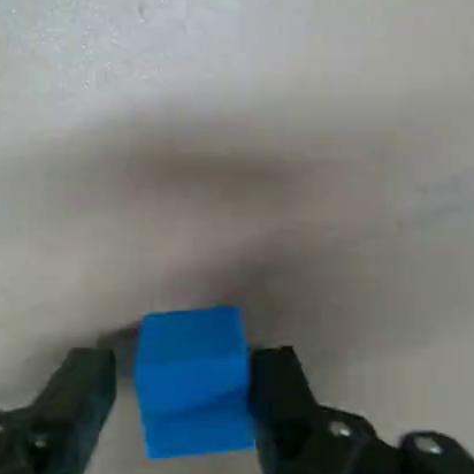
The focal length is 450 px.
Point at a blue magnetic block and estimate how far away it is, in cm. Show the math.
Pixel: (192, 351)
Edges: (136, 369), (246, 349)
Size in pixels = √((246 - 136)² + (369 - 349)²) = 112 px
Actual size ≈ 3.3 cm
Distance = focal length × actual size / size in pixels = 450 × 3.3 / 112 = 13.3 cm
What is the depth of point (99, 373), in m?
0.125
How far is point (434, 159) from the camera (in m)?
0.152
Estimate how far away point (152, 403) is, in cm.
13.2
